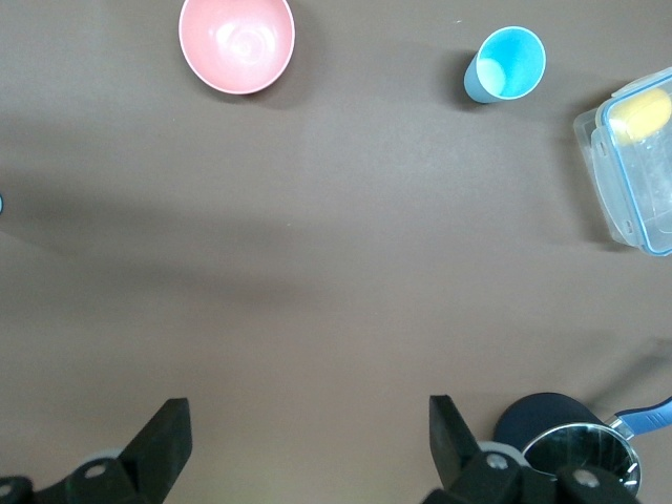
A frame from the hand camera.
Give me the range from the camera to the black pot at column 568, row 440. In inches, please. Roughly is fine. Roughly 21 in
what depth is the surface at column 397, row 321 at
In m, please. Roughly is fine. Roughly 0.59 m
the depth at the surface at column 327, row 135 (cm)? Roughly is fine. Roughly 54 cm
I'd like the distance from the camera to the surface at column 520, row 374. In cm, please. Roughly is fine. Roughly 60 cm
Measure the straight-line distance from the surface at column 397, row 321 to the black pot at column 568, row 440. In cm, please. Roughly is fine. Roughly 27 cm
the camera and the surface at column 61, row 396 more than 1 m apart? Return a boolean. False
